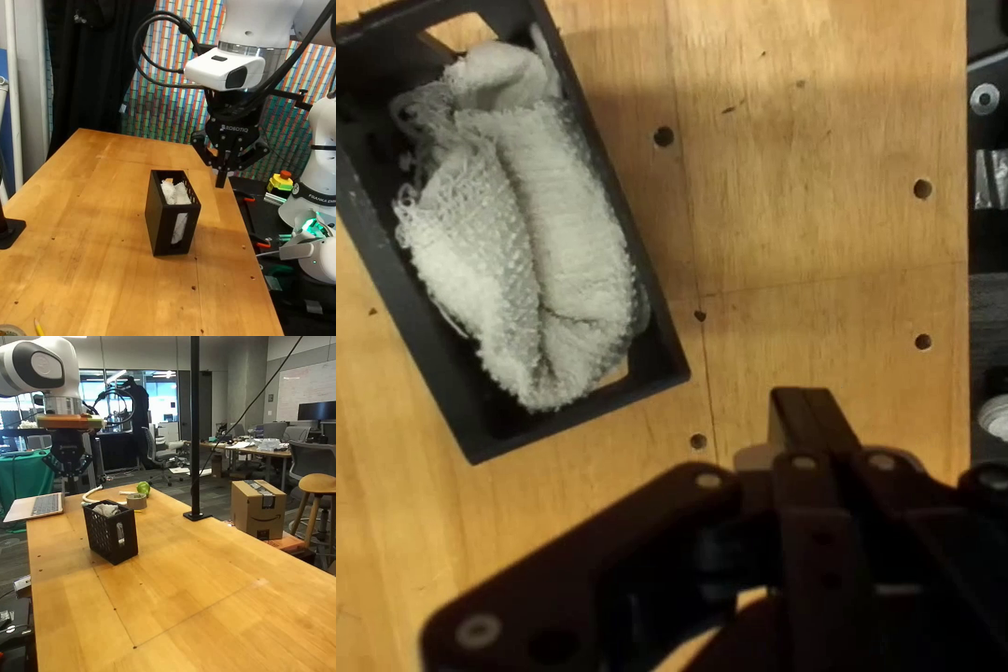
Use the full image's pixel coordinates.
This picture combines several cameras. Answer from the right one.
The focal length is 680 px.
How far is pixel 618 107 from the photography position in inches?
12.95

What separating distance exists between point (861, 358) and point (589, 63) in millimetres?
204

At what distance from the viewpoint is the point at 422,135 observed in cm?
25.3

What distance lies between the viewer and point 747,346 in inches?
14.26

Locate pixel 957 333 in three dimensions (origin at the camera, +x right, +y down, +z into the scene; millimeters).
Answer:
(154, -1, 367)

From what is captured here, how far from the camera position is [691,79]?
12.91 inches

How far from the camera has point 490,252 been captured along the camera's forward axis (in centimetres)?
21.0

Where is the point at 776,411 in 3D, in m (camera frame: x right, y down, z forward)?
(0.024, 0.017, 0.154)

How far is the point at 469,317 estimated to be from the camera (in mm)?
221

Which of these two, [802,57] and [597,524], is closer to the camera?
[597,524]

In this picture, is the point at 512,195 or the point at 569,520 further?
the point at 569,520

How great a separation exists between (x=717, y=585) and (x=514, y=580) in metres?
0.042

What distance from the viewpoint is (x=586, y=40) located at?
0.321m

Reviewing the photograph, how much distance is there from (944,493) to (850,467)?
0.056 feet

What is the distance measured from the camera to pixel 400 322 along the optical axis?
0.210 meters

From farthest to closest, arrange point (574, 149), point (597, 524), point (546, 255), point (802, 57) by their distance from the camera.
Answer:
point (802, 57) → point (546, 255) → point (574, 149) → point (597, 524)

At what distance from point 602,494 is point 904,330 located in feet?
0.614
